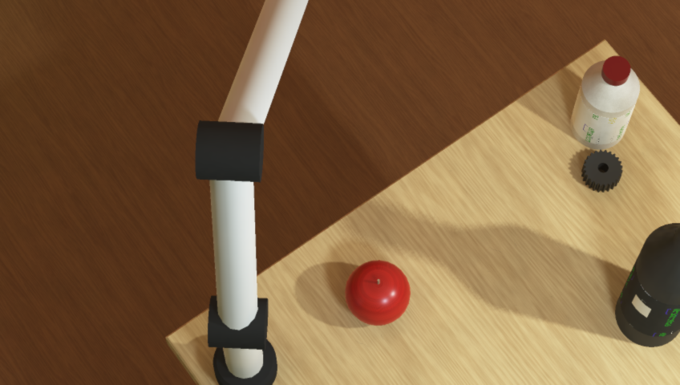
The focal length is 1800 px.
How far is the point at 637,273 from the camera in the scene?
1.841m

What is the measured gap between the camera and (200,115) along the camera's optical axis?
298.9 centimetres

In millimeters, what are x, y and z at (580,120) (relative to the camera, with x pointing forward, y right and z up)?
(2019, 271, 81)

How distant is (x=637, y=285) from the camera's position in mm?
1852

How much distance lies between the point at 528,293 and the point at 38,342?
1099mm

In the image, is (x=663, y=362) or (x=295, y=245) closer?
(x=663, y=362)

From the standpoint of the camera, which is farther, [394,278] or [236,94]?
[394,278]

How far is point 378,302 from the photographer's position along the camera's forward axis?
75.90 inches

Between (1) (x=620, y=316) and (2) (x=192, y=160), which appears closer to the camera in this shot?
(1) (x=620, y=316)

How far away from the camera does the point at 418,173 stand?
80.65 inches

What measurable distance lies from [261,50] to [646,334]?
21.97 inches

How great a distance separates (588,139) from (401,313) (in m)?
0.303

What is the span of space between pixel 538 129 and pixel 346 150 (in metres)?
0.924

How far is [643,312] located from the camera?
188.5cm

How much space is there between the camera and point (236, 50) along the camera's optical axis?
3.033 meters

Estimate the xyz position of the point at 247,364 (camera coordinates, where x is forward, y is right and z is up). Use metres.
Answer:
(1.877, -0.097, -0.180)

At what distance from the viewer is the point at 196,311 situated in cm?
286.4
